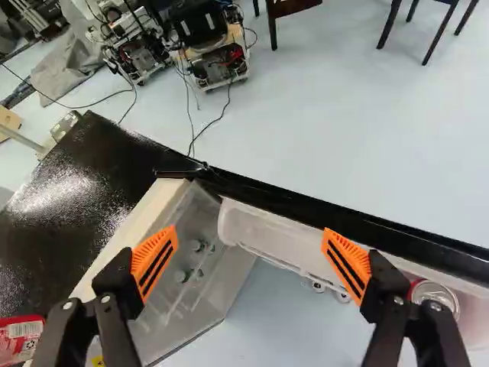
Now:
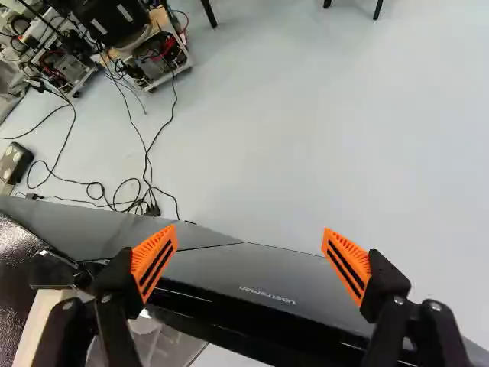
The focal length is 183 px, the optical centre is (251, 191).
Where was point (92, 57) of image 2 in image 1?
[169, 52]
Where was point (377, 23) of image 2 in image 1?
[425, 68]
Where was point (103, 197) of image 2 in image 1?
hidden
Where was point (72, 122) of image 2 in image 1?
[130, 105]
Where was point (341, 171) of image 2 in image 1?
[374, 190]
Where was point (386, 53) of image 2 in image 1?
[430, 95]
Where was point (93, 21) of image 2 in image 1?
[182, 22]
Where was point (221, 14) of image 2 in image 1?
[283, 39]
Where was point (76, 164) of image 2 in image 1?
hidden
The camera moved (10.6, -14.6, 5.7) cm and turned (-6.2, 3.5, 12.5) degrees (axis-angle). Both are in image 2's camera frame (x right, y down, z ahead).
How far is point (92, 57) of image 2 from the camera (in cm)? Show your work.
Same point in image 1: (169, 52)
Lens distortion: too large to triangulate
Depth ≈ 110.3 cm
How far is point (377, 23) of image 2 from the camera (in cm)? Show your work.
Same point in image 1: (425, 68)
Lens distortion: too large to triangulate
Depth ≈ 108.2 cm
